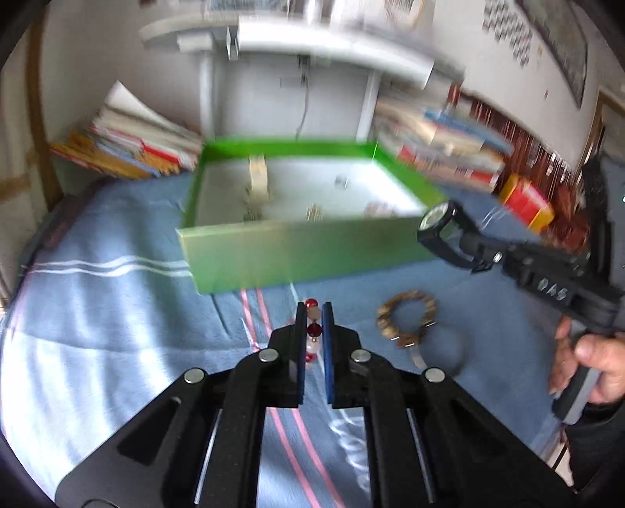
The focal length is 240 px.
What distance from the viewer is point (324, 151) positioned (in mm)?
353

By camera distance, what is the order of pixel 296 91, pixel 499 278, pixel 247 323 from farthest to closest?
pixel 296 91, pixel 499 278, pixel 247 323

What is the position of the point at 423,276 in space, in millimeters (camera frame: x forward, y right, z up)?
(255, 128, -32)

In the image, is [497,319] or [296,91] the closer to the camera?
[497,319]

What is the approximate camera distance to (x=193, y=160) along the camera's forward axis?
0.355 metres

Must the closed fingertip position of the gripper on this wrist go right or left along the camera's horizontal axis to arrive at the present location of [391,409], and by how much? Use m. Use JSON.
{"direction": "right", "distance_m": 0.020}

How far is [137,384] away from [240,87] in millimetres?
533

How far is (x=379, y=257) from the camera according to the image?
0.234 m

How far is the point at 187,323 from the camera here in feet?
0.578

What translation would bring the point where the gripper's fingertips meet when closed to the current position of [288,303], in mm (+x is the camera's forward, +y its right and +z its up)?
(79, -21, -15)

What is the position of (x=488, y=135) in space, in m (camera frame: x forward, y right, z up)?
(0.362, 0.371, 0.237)

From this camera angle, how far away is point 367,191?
37.5cm

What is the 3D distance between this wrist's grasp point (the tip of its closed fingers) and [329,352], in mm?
50

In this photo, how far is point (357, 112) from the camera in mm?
524

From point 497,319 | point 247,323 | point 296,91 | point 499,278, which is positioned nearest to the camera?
point 247,323

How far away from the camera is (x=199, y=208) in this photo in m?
0.232

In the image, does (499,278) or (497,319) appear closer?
(497,319)

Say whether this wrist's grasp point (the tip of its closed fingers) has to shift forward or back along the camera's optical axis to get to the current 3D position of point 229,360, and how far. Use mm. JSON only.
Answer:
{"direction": "forward", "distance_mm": 31}

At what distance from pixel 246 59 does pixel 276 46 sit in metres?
0.287

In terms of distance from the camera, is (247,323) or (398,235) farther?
(398,235)

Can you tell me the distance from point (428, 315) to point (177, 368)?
228 mm

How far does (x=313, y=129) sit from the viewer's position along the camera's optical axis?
1.773 feet

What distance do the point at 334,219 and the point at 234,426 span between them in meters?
0.158

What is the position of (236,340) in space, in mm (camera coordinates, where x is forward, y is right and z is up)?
(176, -60, -73)

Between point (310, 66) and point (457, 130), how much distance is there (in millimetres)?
334

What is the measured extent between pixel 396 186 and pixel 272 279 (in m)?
0.238

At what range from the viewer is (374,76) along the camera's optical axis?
0.409 metres
